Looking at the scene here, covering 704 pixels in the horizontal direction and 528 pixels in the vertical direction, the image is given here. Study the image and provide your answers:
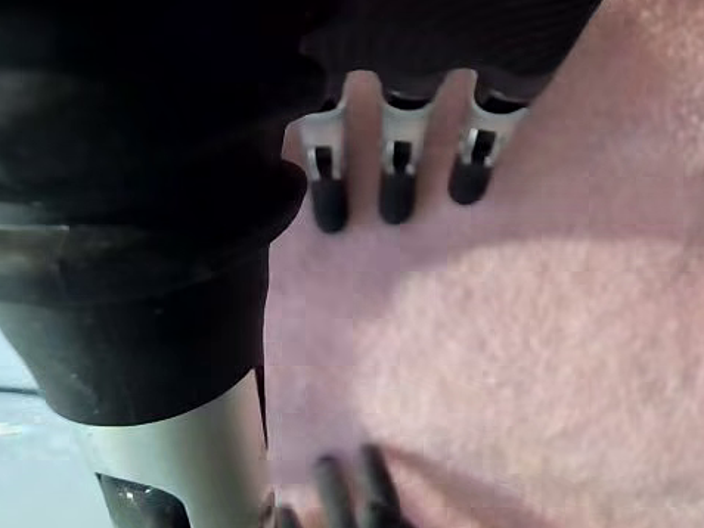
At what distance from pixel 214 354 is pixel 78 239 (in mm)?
24

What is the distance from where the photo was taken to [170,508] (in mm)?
89

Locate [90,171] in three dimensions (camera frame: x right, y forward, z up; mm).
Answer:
(-21, 38, 8)

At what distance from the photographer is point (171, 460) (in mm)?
74

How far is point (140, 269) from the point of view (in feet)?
0.154

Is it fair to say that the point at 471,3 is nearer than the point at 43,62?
No

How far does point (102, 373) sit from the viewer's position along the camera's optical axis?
0.200ft

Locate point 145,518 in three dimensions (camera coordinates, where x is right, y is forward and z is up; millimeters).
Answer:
(-38, 86, -47)

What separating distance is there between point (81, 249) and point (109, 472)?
2.00 inches

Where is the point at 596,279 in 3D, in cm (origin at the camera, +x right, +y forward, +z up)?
(9.3, 16.2, -0.6)

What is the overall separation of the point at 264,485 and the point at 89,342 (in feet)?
0.176

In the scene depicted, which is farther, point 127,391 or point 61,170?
point 127,391

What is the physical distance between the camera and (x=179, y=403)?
0.065 metres

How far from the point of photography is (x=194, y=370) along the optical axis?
63mm

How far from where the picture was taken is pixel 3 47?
0.108ft

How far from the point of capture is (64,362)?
6.3cm

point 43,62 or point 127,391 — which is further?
point 127,391

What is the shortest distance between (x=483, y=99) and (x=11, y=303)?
0.113 metres

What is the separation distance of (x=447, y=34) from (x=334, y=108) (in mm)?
76

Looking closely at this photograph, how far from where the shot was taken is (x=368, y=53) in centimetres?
6.3

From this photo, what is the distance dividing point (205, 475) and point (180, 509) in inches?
0.67
